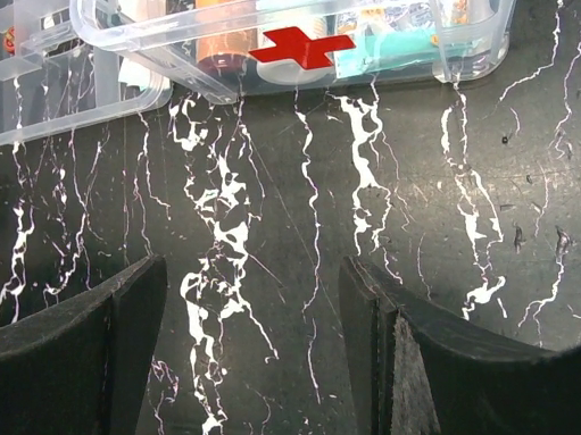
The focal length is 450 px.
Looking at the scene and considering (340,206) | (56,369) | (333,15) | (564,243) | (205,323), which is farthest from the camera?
(205,323)

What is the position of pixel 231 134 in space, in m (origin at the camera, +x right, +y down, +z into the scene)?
(-0.043, -0.060, 0.324)

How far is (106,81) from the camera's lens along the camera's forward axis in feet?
1.212

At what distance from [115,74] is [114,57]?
15 millimetres

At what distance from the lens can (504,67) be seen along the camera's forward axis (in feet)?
0.858

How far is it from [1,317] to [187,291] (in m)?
0.205

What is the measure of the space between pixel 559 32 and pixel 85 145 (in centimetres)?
35.1

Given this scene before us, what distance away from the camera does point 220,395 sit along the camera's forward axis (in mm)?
316

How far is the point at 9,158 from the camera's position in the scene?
40.9 centimetres

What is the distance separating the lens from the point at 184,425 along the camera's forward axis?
1.066 feet

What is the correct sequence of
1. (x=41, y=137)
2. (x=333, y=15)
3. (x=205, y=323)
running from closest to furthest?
(x=333, y=15) → (x=205, y=323) → (x=41, y=137)

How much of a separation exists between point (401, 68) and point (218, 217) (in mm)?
159

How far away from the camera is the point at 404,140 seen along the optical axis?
280 millimetres

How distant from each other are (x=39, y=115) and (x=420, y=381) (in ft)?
1.397

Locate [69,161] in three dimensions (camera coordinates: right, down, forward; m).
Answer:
(-0.192, -0.049, 0.381)

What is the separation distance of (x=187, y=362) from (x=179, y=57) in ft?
0.700

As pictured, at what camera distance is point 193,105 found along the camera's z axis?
33.7 centimetres

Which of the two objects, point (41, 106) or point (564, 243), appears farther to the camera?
point (41, 106)

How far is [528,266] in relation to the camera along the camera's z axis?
25.2 cm

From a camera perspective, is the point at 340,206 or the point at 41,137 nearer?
the point at 340,206

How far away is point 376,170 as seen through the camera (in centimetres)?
28.5

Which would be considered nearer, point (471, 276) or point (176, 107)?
point (471, 276)

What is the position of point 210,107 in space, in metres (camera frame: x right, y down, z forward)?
(-0.060, -0.083, 0.332)
